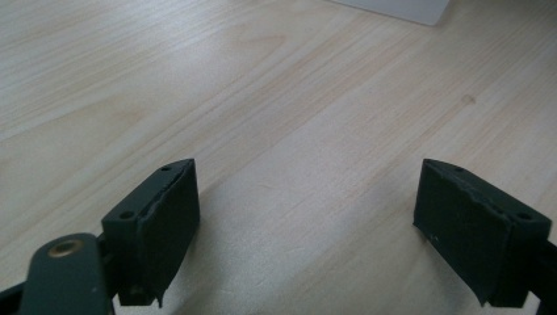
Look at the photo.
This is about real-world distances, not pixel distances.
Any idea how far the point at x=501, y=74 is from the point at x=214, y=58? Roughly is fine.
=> 141 millimeters.
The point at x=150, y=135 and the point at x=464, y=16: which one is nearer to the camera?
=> The point at x=150, y=135.
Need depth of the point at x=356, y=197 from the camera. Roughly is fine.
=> 106 millimeters.
